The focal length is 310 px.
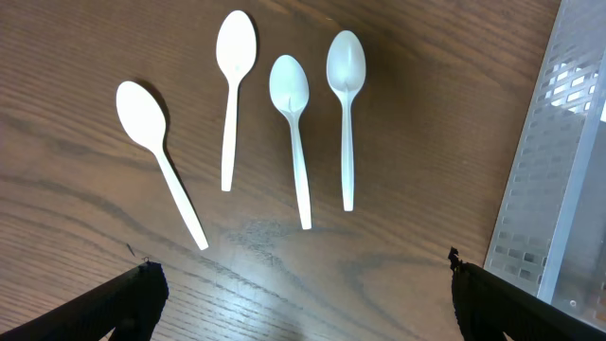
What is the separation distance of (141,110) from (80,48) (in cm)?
9.0

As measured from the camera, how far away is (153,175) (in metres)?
0.287

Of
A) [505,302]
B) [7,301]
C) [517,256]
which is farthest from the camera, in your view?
[7,301]

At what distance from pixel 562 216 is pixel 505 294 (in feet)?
0.652

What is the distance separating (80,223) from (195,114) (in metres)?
0.147

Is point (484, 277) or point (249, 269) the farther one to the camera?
point (249, 269)

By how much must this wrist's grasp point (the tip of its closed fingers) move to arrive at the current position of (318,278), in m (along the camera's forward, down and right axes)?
(0.191, 0.066, 0.013)

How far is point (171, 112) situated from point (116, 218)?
111mm

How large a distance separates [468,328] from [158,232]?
27.0 cm

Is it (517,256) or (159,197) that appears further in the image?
(159,197)

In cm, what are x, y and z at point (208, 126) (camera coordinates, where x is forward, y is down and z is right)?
(29.2, -4.2, -9.2)

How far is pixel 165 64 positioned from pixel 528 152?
352mm

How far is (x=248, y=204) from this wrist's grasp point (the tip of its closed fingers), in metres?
0.200

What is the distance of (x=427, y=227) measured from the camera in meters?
0.292

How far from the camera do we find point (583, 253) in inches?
11.45

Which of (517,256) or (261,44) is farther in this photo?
(261,44)

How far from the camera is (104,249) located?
0.925ft

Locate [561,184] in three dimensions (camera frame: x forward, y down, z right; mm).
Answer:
(225, 10, 189)

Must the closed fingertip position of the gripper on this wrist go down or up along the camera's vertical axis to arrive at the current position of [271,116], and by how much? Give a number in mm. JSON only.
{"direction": "up", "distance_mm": 86}

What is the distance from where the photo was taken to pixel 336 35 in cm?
29.5

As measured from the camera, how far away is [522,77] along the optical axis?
1.001 feet

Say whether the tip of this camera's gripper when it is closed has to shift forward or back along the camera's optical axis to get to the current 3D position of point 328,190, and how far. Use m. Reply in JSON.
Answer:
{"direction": "forward", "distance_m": 0.196}

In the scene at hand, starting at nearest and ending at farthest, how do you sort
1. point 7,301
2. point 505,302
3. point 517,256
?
1. point 505,302
2. point 517,256
3. point 7,301

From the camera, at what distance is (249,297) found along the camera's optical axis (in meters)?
0.283

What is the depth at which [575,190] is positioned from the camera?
0.706 ft

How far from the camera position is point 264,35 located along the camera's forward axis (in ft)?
0.982

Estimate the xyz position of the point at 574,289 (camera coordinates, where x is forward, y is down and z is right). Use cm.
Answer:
(28.8, 11.2, 25.4)
